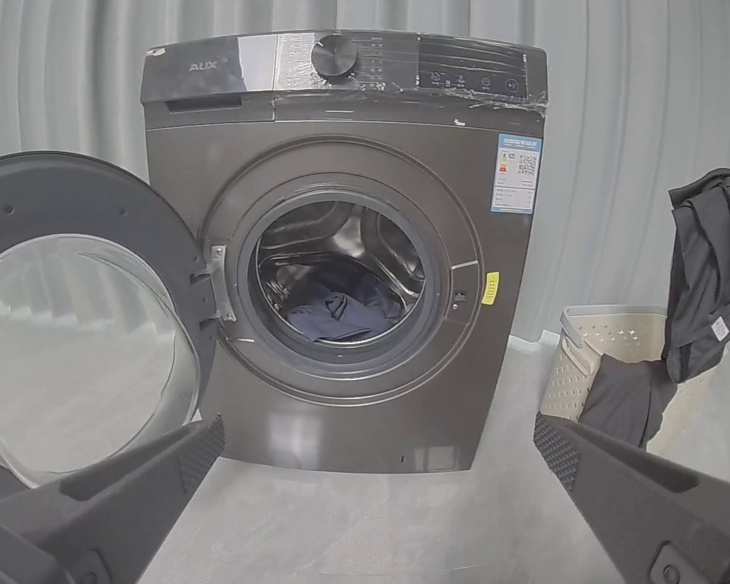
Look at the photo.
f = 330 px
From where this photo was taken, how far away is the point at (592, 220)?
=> ~38.8 in
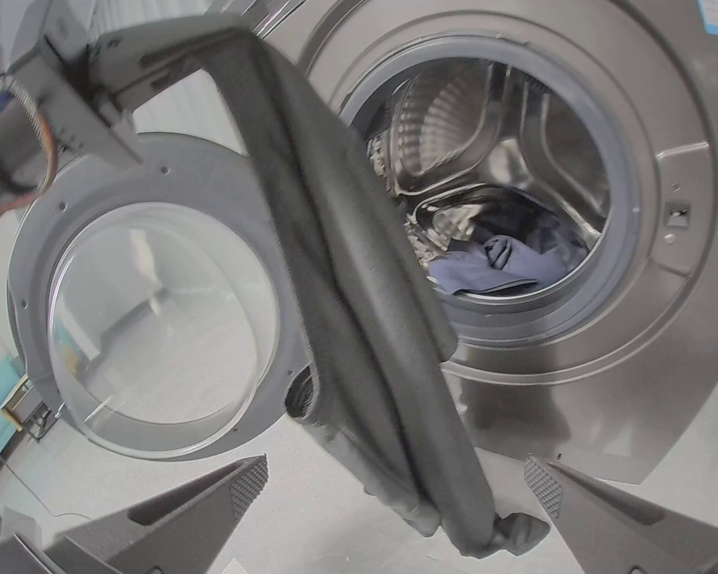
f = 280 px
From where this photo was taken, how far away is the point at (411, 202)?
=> ~24.1 in
